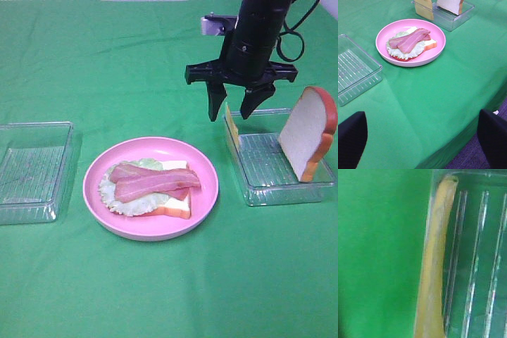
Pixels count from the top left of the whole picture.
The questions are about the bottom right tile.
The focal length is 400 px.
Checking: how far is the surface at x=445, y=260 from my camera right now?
roughly 21.8 centimetres

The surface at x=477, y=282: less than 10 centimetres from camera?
no

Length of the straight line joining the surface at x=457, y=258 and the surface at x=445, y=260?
roughly 0.6 centimetres

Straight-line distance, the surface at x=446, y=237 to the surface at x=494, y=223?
roughly 2.6 centimetres

